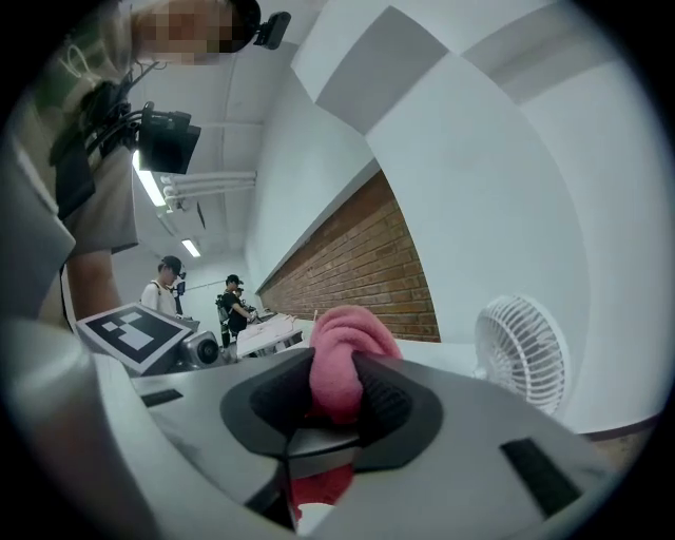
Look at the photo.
* **farthest of the spot at pixel (342, 405) and the spot at pixel (439, 162):** the spot at pixel (439, 162)
* **further back: the spot at pixel (230, 177) or the spot at pixel (301, 237):** the spot at pixel (230, 177)
* **the spot at pixel (249, 225) or the spot at pixel (266, 132) in front:** the spot at pixel (266, 132)
* **sensor-to-spot at pixel (339, 276) distance:** 110.2 centimetres
* **the spot at pixel (342, 405) / the spot at pixel (249, 225) distance:** 345.4 centimetres
